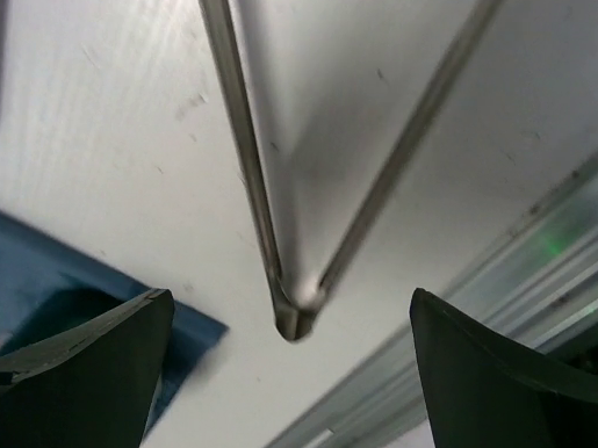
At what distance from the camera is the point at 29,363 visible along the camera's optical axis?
0.085m

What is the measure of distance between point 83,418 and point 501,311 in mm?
202

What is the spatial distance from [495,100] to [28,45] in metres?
0.178

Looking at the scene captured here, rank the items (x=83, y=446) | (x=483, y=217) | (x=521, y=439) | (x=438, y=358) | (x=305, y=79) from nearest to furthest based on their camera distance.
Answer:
(x=521, y=439) < (x=83, y=446) < (x=438, y=358) < (x=305, y=79) < (x=483, y=217)

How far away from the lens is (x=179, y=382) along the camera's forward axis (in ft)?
0.955

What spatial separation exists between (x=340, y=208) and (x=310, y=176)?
0.065ft

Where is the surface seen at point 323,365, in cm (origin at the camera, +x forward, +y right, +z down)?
(26.6, 1.5, 8.4)

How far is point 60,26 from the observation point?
0.175m

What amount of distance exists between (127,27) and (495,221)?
0.540ft

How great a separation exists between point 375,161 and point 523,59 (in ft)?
0.206

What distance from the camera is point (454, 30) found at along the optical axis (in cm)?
15.5

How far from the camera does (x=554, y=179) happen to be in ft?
0.586

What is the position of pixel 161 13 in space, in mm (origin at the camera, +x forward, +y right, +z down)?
(167, -49, -75)

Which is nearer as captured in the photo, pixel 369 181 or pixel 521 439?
pixel 521 439

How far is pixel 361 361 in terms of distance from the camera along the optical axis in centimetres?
26.0

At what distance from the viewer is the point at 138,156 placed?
202mm

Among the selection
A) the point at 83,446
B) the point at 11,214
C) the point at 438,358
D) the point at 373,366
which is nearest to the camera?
the point at 83,446

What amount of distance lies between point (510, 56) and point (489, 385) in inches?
4.68

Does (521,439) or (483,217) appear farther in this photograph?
(483,217)

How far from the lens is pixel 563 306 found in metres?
0.222

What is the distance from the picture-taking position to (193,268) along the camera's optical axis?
23.6 centimetres

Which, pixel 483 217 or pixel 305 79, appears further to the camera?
pixel 483 217

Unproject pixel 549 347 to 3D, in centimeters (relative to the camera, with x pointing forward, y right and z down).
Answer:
(23.1, 13.2, 6.5)
